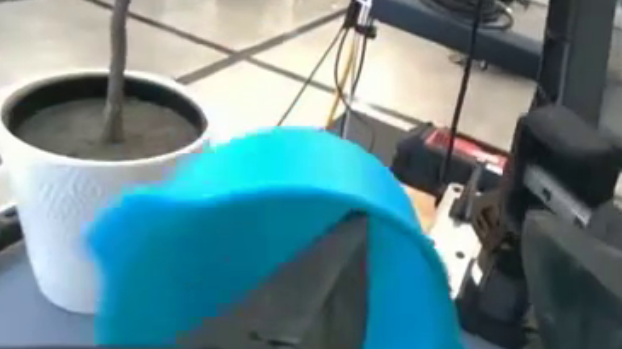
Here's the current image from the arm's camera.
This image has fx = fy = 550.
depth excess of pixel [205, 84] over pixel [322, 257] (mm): 2680
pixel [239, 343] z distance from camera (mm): 62
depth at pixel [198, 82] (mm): 2765
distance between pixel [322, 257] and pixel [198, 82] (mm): 2772
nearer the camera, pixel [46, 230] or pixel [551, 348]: pixel [551, 348]
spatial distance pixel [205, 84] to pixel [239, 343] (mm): 2785
